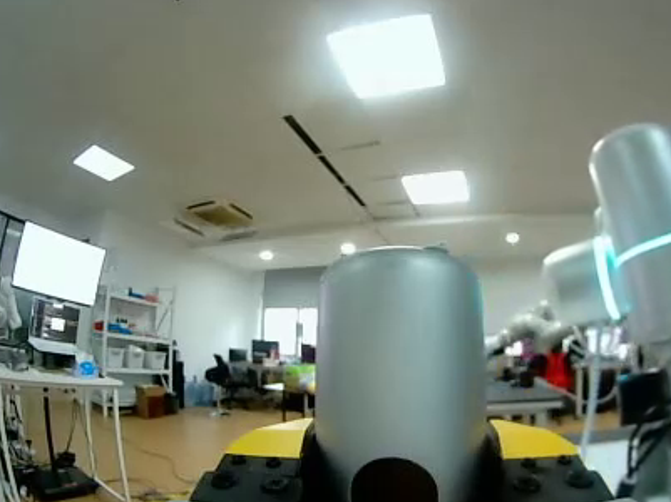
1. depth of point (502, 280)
About 470 cm
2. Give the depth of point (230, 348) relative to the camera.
About 563 cm
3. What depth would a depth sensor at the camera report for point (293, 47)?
About 189 cm
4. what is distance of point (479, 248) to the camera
About 476 cm
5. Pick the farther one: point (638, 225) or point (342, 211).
Point (342, 211)
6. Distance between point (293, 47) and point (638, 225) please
About 214 cm
